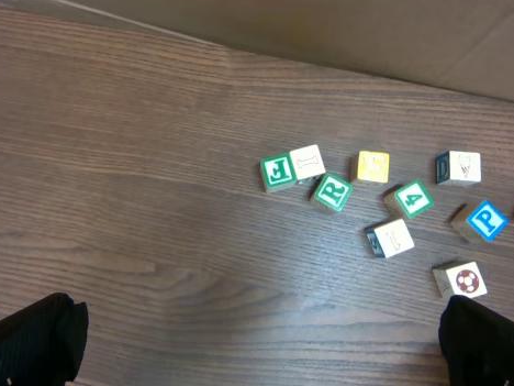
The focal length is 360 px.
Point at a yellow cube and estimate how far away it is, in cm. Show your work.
Location: (370, 164)
Edge pixels: (353, 166), (388, 167)
Size in pixels = sqrt((388 - 353)^2 + (167 - 166)^2) = 35 px
Actual size: about 3.5 cm
Depth = focal length * actual size / size in pixels = 360 * 3.5 / 35 = 36.0 cm
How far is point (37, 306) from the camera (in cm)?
8.5
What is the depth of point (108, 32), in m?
0.422
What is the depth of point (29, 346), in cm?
8.0
